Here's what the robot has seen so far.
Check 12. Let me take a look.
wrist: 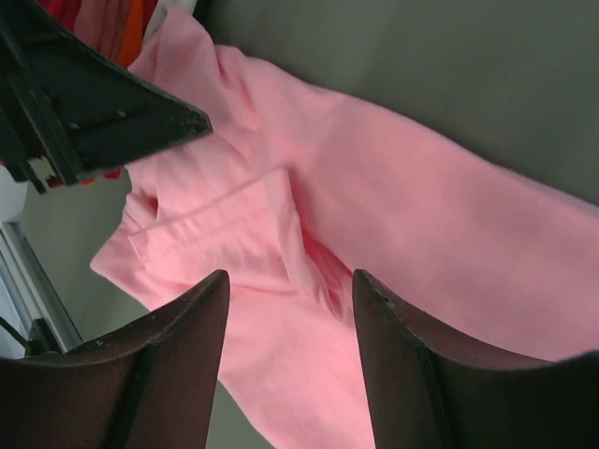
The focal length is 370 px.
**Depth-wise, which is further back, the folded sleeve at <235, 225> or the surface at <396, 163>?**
the folded sleeve at <235, 225>

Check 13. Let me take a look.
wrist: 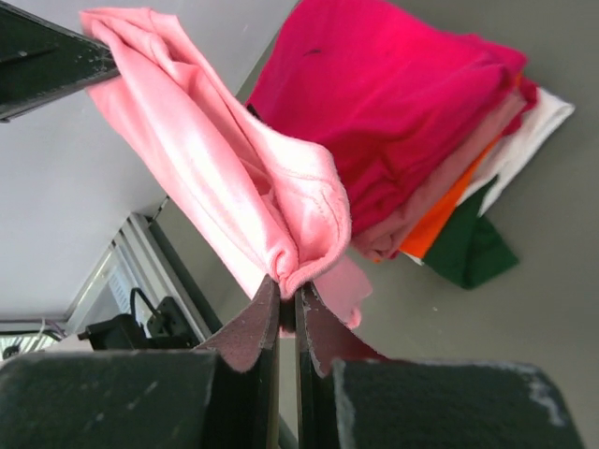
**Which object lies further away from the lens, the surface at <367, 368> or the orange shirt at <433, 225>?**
the orange shirt at <433, 225>

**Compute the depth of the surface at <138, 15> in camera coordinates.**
~21.6 cm

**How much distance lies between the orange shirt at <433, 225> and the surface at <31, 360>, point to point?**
~34.8 cm

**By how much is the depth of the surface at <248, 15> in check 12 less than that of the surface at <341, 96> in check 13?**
10.2 cm

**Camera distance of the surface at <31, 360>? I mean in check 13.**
~3.4 cm

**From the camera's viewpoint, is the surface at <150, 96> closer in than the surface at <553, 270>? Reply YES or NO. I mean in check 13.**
YES

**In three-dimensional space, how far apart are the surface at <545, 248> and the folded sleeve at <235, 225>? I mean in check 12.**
~16.6 cm

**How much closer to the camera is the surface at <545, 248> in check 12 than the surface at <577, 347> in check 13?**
15.3 cm

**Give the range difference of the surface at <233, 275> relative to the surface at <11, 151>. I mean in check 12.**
~8.0 cm

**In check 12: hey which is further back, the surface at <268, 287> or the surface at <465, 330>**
the surface at <268, 287>

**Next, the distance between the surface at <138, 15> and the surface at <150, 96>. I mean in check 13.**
~7.2 cm

